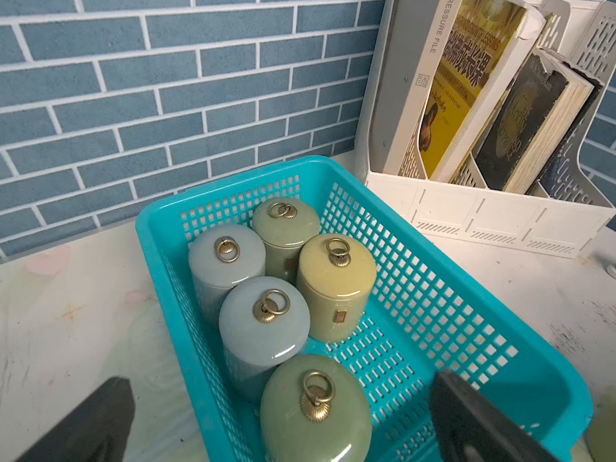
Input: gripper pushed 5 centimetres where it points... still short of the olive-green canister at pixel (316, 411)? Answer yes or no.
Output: Yes
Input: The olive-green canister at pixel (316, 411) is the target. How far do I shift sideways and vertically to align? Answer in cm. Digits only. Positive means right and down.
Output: 2, 13
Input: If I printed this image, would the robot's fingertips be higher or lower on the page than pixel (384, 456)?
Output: Higher
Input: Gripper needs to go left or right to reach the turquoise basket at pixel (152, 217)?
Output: left
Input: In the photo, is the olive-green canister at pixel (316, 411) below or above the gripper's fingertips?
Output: Below
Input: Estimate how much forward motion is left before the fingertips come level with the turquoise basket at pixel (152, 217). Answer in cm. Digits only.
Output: 23
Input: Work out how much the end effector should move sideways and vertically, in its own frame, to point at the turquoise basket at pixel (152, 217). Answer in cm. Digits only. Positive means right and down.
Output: -14, 8
